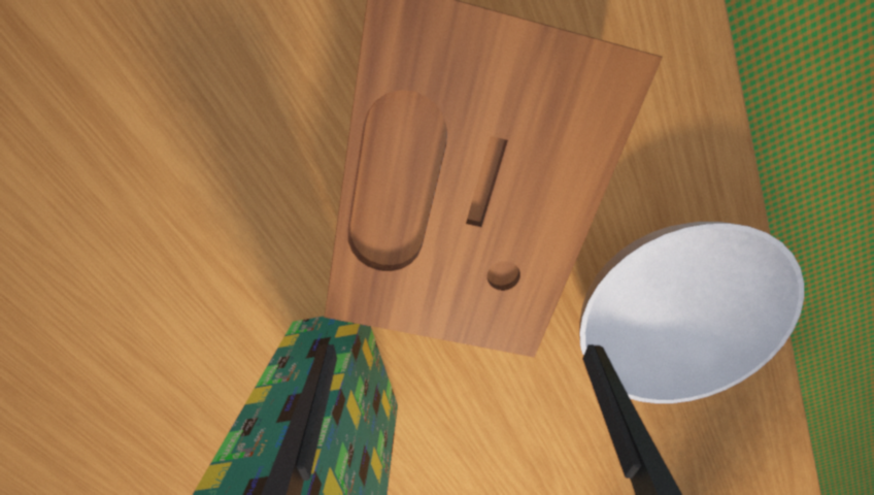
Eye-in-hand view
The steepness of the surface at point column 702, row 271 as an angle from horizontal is 3 deg.
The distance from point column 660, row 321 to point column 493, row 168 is 202 mm.
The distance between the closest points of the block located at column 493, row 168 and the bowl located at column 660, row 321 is 33 mm.
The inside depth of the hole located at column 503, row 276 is 6 mm.
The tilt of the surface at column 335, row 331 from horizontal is 90 deg.
